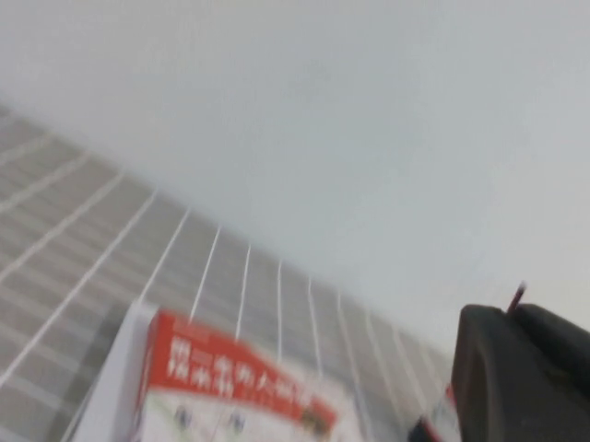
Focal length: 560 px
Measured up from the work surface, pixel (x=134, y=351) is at 18 mm.
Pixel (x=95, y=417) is 17 mm above the work surface.
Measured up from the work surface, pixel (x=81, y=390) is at 0 mm.
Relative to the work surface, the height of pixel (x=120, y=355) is 17 mm.
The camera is 249 mm above the work surface.
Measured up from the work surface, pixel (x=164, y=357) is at 36 mm.
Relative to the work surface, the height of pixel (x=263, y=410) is 37 mm.
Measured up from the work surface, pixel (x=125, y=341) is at 17 mm.
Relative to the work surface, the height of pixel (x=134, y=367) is 19 mm.
